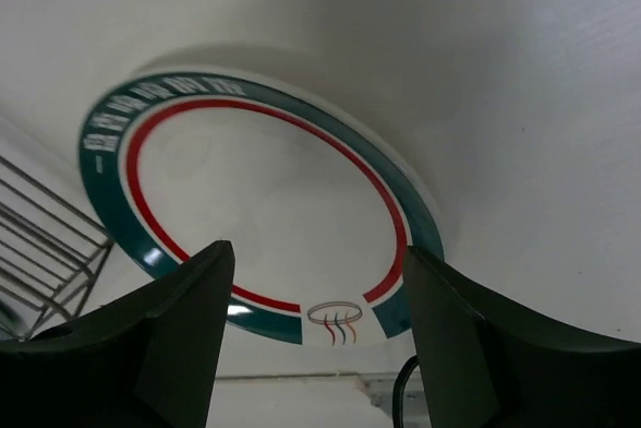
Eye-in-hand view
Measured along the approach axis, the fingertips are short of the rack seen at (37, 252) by 12cm.
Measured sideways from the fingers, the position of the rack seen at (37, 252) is 24cm left.
